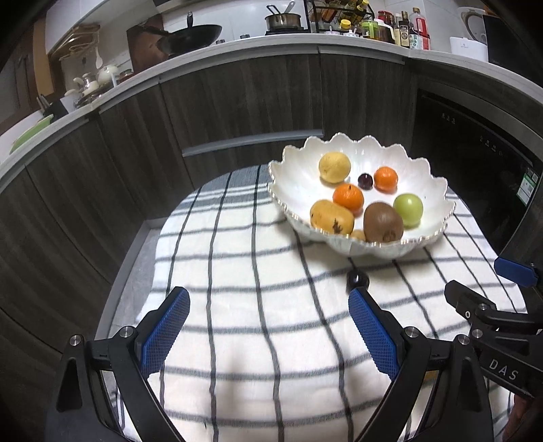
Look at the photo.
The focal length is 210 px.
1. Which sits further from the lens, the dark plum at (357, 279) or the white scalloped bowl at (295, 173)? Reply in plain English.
The white scalloped bowl sits farther back.
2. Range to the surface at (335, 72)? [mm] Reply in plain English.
Depth: 563 mm.
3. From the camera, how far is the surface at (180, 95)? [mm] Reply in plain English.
Maybe 613 mm.
